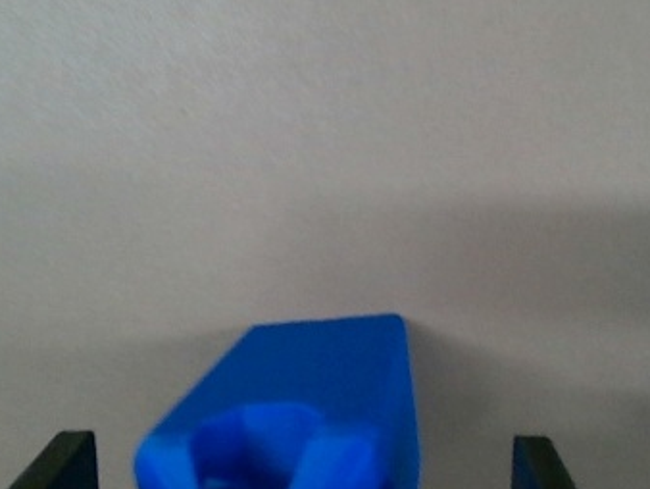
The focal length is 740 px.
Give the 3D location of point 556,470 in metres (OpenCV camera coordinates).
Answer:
(0.039, 0.038, 0.124)

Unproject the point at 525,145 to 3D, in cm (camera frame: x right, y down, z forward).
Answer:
(5.4, -2.7, 19.7)

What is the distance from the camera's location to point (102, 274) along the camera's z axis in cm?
22.1

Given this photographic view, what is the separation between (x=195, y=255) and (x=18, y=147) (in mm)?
61

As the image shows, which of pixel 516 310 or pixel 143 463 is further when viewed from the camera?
pixel 516 310

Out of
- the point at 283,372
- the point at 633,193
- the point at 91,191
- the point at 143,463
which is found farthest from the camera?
the point at 91,191

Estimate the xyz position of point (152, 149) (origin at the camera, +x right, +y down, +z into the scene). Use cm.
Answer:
(-4.9, -2.7, 21.3)

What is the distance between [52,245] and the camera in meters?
0.222

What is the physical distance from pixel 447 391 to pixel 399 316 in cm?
2.5

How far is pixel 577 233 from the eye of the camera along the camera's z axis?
0.198 m

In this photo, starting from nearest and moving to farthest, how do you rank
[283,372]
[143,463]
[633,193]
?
[143,463], [283,372], [633,193]

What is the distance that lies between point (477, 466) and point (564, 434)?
2.6 centimetres

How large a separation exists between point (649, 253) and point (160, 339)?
5.49 inches

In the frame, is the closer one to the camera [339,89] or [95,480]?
[95,480]

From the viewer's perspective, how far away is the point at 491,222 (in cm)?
20.1

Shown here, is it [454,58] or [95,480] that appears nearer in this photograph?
[95,480]

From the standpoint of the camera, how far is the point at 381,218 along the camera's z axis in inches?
8.10

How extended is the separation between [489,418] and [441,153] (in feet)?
0.248

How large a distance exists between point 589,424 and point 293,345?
0.282ft

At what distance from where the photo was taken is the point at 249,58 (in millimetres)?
205

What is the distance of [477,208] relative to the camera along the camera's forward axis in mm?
201

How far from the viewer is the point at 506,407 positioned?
20.8 centimetres

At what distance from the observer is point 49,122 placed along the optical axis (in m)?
0.217
